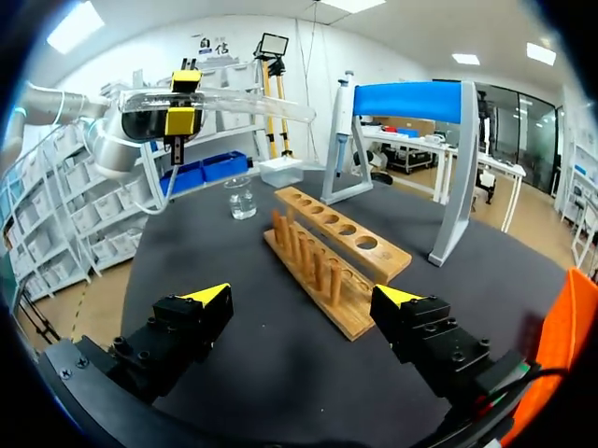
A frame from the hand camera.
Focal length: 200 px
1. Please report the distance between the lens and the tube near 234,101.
14.6 cm.
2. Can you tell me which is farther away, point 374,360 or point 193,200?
Farther: point 193,200
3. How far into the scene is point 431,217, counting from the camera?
Roughly 35.8 cm from the viewpoint.
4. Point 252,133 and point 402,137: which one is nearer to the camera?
It looks like point 402,137 is nearer.
